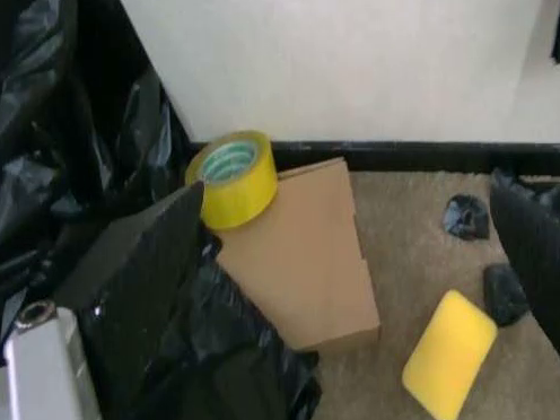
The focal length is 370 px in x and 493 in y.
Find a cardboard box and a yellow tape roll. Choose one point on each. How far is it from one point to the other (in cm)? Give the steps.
Cardboard box: at (302, 254), depth ≈ 47.0 cm
Yellow tape roll: at (232, 177), depth ≈ 46.2 cm
Difference across the image ≈ 11.5 cm
Depth difference = 47.0 - 46.2 = 0.8 cm
Straight-line distance = √(difference across the image² + depth difference²) = √(11.5² + 0.8²) = 11.5 cm
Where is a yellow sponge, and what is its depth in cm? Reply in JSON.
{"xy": [451, 356], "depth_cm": 42.7}
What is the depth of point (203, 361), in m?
0.41
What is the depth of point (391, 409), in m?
0.44
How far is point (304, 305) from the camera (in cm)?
44.5
